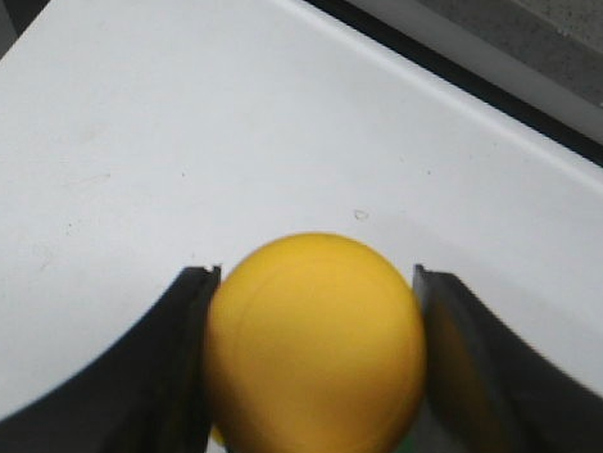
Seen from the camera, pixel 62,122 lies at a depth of 36 centimetres.
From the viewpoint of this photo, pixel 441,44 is 40 centimetres away.
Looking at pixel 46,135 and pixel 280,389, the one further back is pixel 46,135.
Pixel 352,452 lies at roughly 10 centimetres from the camera.
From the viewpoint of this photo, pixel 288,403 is 10 centimetres away.
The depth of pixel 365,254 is 11 centimetres.
